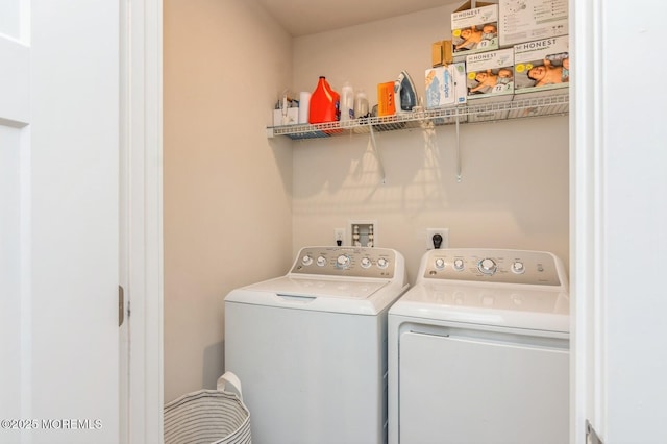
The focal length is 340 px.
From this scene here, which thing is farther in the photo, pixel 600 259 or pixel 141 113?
pixel 141 113

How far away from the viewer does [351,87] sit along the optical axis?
80.9 inches

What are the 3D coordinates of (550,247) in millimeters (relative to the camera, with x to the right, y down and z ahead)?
(1099, 129, 1743)

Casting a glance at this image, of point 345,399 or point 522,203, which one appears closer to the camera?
point 345,399

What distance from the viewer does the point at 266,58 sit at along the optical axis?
1981mm

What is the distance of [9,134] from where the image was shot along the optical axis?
488mm

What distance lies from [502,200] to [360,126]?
857mm

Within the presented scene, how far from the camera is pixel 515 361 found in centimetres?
109

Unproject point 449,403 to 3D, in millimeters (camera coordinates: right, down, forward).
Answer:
(391, 611, 1158)

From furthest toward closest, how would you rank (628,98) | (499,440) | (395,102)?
1. (395,102)
2. (499,440)
3. (628,98)

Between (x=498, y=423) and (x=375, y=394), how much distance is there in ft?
1.31

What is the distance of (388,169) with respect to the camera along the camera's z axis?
205 cm

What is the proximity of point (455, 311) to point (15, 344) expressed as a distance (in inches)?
44.1

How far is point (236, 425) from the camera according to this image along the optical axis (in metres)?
1.36

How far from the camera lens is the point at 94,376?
60 centimetres

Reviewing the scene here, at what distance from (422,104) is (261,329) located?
1.42 metres

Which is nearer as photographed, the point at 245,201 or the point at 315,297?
the point at 315,297

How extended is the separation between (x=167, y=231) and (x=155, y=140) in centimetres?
66

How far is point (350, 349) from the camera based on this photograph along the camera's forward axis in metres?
1.26

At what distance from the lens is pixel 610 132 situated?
1.26 ft

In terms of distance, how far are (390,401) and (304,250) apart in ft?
3.06

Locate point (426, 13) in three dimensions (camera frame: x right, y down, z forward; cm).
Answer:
(53, -119, 197)

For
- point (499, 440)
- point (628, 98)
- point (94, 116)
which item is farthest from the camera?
point (499, 440)
